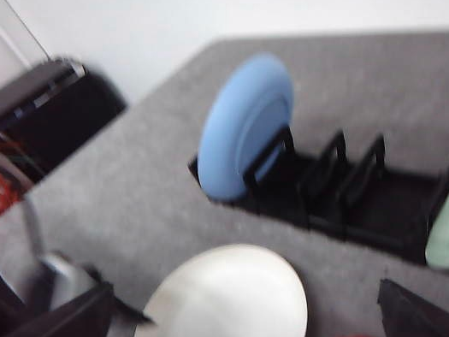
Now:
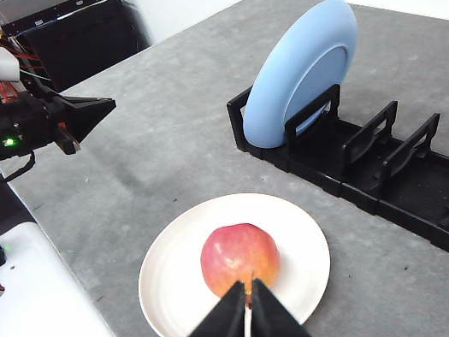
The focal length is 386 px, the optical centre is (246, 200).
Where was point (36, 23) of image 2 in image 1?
[16, 115]
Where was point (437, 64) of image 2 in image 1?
[383, 77]
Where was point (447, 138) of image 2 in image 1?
[403, 148]
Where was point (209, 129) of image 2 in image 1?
[182, 187]
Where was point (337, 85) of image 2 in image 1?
[286, 126]
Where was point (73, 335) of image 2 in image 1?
out of view
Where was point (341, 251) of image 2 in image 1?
[320, 285]
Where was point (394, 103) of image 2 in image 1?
[340, 133]
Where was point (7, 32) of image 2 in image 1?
out of view
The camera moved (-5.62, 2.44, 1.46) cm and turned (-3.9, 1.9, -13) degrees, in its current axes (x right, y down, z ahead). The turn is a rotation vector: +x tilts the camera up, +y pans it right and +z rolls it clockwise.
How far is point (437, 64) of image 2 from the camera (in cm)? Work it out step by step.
Same point in image 1: (383, 77)
Lens distortion: small
Corrected for the turn = (383, 77) rotated by (3.9, -1.9, 13) degrees = (399, 83)
Disparity in x = 399 − 437 = -38 px
Pixels from centre = 399 − 246 = 153 px
Depth = (focal length × move right − pixels from centre × move ahead) / disparity = (386 × (-5.62) − 153 × 1.46) / (-38) = (-2169.32 − 223.38) / (-38) = -2392.7 / (-38) = 63.0 cm
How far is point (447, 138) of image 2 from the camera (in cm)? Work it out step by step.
Same point in image 1: (403, 148)
Lens distortion: small
Corrected for the turn = (403, 148) rotated by (3.9, -1.9, 13) degrees = (400, 157)
Disparity in x = 400 − 447 = -47 px
Pixels from centre = 400 − 246 = 154 px
Depth = (focal length × move right − pixels from centre × move ahead) / disparity = (386 × (-5.62) − 154 × 1.46) / (-47) = (-2169.32 − 224.84) / (-47) = -2394.16 / (-47) = 50.9 cm
